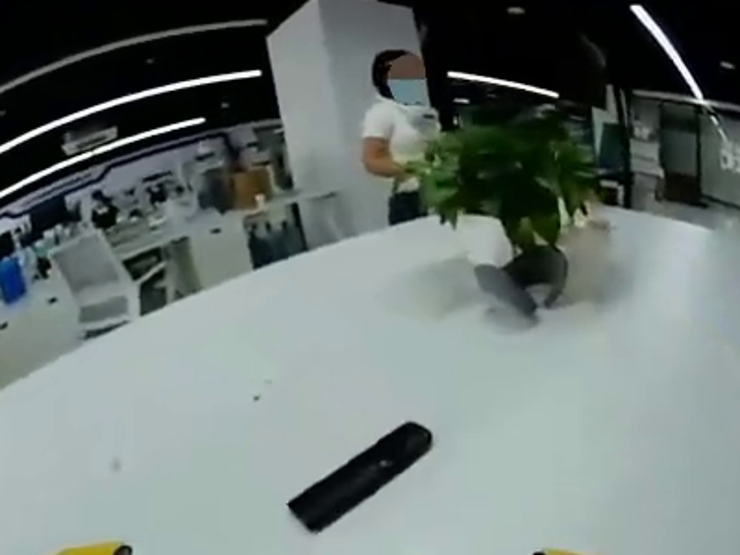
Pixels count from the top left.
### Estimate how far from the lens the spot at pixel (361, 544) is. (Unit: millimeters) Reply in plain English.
Along the camera's viewing axis, the spot at pixel (361, 544) is 251 mm out.

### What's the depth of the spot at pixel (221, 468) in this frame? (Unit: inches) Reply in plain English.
From the viewpoint of this photo, the spot at pixel (221, 468) is 13.7 in away.

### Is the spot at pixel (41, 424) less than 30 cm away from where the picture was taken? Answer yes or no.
no

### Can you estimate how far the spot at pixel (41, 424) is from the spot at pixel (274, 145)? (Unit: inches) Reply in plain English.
Taking depth into account, the spot at pixel (274, 145) and the spot at pixel (41, 424) are 191.6 in apart.

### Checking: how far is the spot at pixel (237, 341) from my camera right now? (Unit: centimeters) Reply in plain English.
In this image, the depth of the spot at pixel (237, 341) is roughly 63.5 cm.

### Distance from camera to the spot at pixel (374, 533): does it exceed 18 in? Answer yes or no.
no

